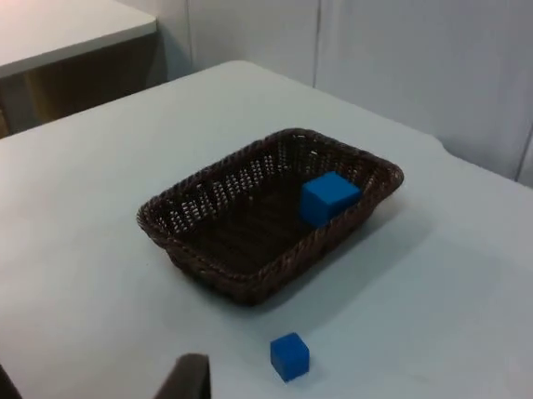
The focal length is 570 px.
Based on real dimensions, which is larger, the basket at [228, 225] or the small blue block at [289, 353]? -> the basket
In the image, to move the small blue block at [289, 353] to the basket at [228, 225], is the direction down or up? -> up
